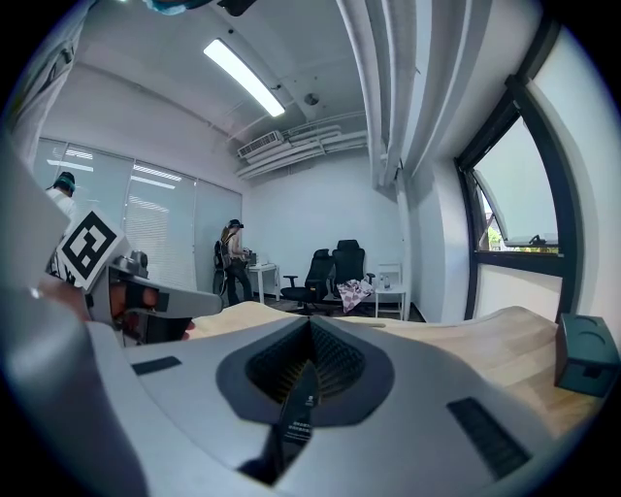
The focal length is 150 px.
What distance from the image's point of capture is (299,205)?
2757 mm

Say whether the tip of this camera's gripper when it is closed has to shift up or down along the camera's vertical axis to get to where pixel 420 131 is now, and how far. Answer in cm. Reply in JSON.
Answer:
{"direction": "up", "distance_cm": 109.2}

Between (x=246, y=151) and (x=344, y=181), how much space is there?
1.91 meters

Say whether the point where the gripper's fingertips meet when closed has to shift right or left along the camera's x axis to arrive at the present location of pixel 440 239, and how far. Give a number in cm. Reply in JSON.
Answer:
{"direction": "right", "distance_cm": 120.8}

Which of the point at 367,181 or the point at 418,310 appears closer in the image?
the point at 418,310

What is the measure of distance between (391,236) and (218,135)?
12.671ft

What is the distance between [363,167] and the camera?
7.667ft

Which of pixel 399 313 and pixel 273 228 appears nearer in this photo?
pixel 399 313

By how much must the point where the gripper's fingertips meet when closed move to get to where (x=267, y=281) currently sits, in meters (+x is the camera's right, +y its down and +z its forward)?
(-0.868, 0.706, 2.841)

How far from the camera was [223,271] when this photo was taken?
2183 millimetres

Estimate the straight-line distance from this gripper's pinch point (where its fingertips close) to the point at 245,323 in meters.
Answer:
0.57

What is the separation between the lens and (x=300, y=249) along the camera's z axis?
270.3 cm

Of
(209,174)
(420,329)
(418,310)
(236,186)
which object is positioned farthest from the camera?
(236,186)

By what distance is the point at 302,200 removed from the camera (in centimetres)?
274.0

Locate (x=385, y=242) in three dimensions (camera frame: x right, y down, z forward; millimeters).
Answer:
(1203, -53, 2166)

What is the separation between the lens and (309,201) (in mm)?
2687

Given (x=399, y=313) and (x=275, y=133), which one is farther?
(x=275, y=133)

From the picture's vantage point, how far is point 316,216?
2617mm

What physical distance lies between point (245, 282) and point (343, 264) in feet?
5.55

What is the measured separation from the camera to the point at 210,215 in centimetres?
242.5

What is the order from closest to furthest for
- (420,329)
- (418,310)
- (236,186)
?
(420,329) → (418,310) → (236,186)

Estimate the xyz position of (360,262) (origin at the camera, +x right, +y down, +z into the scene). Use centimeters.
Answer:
(79.3, 26.5, 220.6)

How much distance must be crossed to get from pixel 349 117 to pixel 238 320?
3126 millimetres

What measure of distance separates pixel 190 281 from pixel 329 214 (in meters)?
2.64

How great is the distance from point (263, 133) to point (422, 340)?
12.029ft

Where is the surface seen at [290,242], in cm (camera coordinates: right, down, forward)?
(-35.9, -6.4, 278.5)

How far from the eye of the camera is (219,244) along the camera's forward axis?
2280 millimetres
